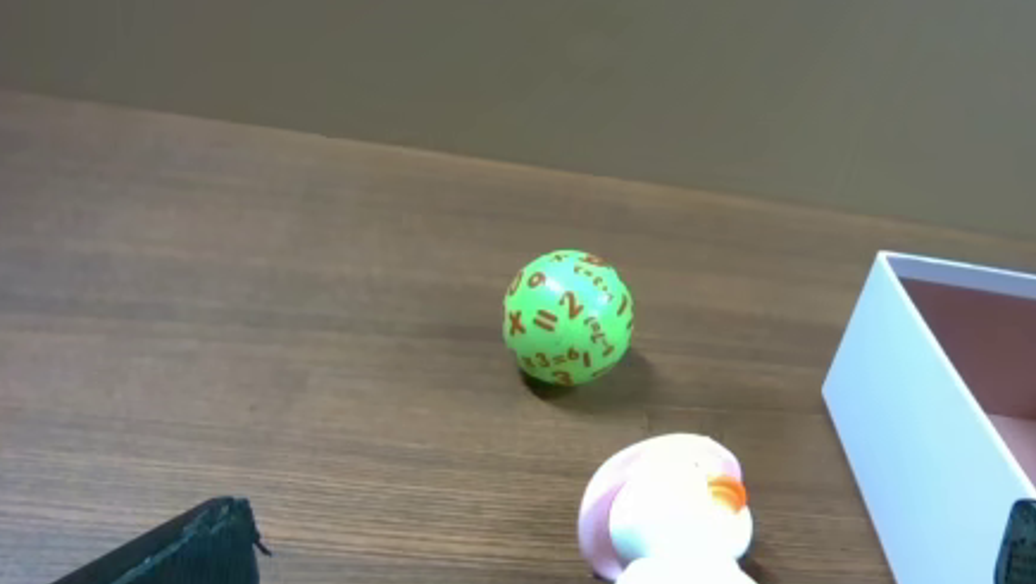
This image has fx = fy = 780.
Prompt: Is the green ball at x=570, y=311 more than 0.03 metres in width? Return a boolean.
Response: true

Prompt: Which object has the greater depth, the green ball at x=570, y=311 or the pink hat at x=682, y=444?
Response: the green ball

